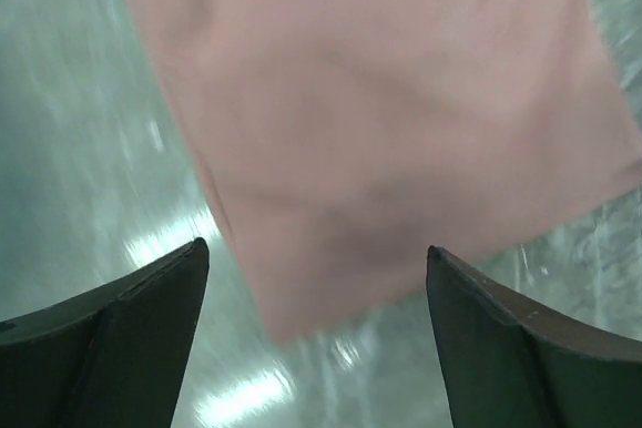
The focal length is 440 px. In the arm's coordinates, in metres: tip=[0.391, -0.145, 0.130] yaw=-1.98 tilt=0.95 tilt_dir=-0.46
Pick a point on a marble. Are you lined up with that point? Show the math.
Marble: pixel (89, 187)
Where the gripper would land if lowered straight down: (311, 243)
Error right in the picture: about -0.134 m
Error up in the picture: about 0.031 m
Picture right, in the arm's axes = (cos(yaw), sin(yaw)) = (cos(-1.98), sin(-1.98)) = (-0.398, -0.917)
Picture up, in the arm's axes = (-sin(yaw), cos(yaw)) = (0.917, -0.398)
Move = error right * picture right + error up * picture up = -0.134 * (-0.398, -0.917) + 0.031 * (0.917, -0.398) = (0.082, 0.111) m
Target = tip + move = (0.391, -0.145) + (0.082, 0.111) = (0.473, -0.034) m
Distance to move = sqrt(0.082^2 + 0.111^2) = 0.138 m
Lined up (within 0.02 m)? 0.138 >= 0.02, so no
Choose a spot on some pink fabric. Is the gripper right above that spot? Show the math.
Pink fabric: pixel (383, 94)
Where the gripper would land if lowered straight down: (311, 243)
Error right in the picture: about 0.044 m
Error up in the picture: about 0.092 m
Picture right, in the arm's axes = (cos(yaw), sin(yaw)) = (cos(-1.98), sin(-1.98)) = (-0.398, -0.917)
Picture up, in the arm's axes = (-sin(yaw), cos(yaw)) = (0.917, -0.398)
Move = error right * picture right + error up * picture up = 0.044 * (-0.398, -0.917) + 0.092 * (0.917, -0.398) = (0.067, -0.077) m
Target = tip + move = (0.391, -0.145) + (0.067, -0.077) = (0.458, -0.222) m
Distance to move = sqrt(0.067^2 + (-0.077)^2) = 0.102 m
Lined up (within 0.02 m)? 0.102 >= 0.02, so no
